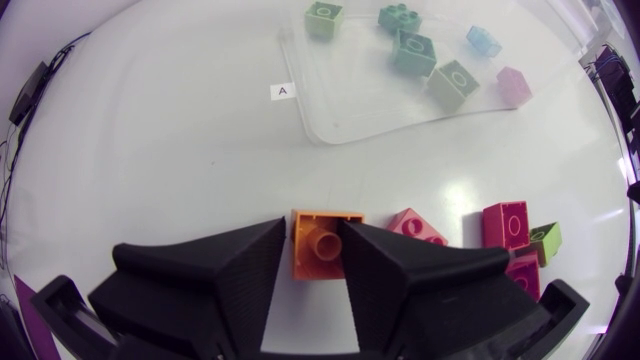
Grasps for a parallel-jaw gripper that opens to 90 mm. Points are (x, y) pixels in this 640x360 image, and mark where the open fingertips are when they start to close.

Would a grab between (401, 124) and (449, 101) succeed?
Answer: No

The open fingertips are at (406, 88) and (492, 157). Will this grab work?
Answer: No

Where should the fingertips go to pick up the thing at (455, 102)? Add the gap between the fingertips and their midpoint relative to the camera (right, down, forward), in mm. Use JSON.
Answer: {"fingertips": [[379, 62], [475, 100]], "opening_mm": 89, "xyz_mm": [96, -66, 155]}

